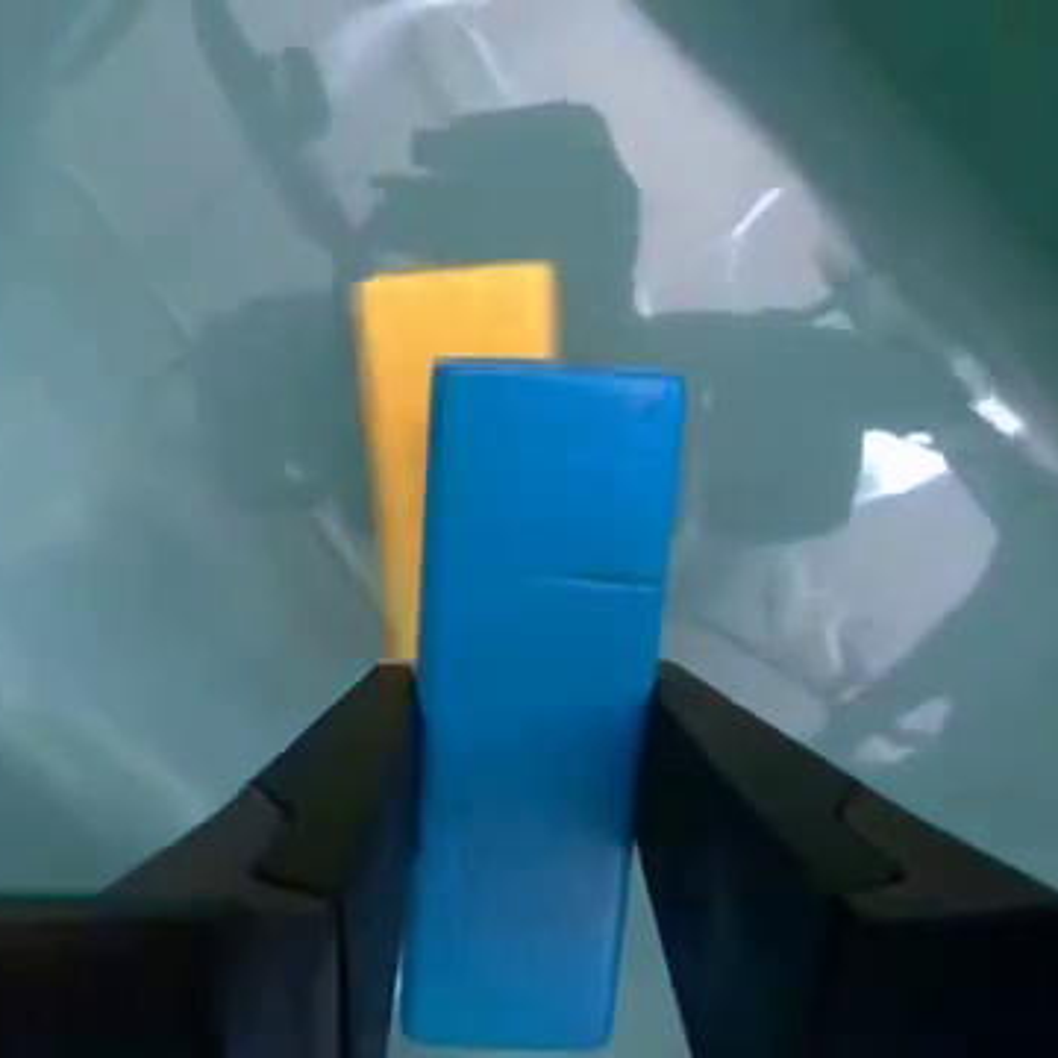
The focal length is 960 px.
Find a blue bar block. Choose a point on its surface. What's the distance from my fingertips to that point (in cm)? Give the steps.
Where the fingertips would meet: pixel (524, 696), depth ≈ 10.9 cm
Blue bar block: pixel (553, 468), depth ≈ 9.1 cm
Ahead = object depth - fingertip depth = 9.1 - 10.9 = -1.8 cm
Right of the fingertips ≈ 0.1 cm
Down from the fingertips ≈ -2.5 cm
Distance = sqrt(ahead^2 + right^2 + down^2) = sqrt((-1.8)^2 + 0.1^2 + (-2.5)^2) = 3.1 cm
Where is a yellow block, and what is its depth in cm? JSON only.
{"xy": [474, 310], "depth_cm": 11.9}
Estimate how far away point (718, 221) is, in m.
0.129
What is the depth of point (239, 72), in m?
0.127
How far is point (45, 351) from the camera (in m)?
0.141
